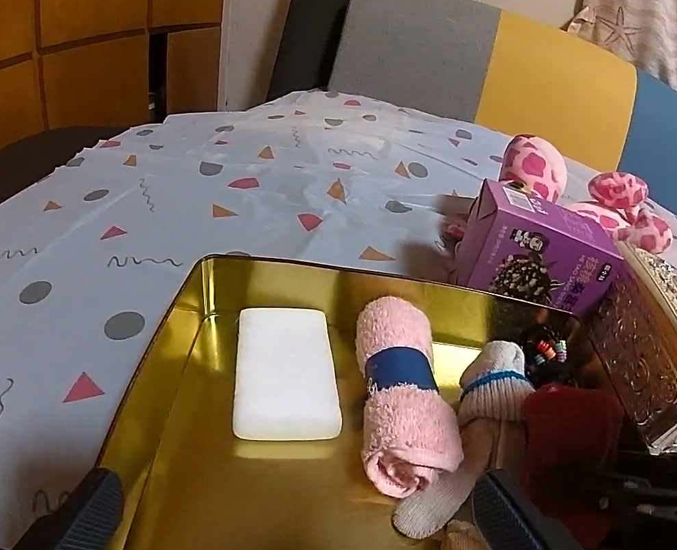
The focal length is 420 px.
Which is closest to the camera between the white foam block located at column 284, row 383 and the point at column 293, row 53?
The white foam block located at column 284, row 383.

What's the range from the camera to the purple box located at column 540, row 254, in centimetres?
Around 27.7 centimetres.

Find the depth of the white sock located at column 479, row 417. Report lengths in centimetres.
Around 20.7 centimetres.

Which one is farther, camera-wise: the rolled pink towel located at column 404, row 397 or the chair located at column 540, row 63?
The chair.

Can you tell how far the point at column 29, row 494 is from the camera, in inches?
Around 6.0 inches.

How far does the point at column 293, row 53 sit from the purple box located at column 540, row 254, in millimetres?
Around 1009 millimetres.

